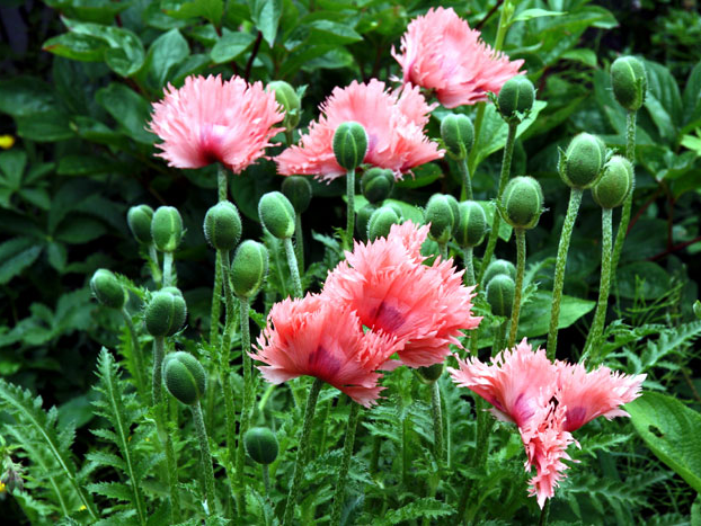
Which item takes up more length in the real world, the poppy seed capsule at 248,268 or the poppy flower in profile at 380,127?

The poppy flower in profile

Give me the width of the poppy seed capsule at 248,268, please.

0.8 inches

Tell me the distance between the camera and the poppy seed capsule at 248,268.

30.2 inches

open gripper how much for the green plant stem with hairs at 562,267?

0.2 inches

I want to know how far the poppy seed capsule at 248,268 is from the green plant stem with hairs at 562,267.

7.7 inches

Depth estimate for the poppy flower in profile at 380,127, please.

36.3 inches

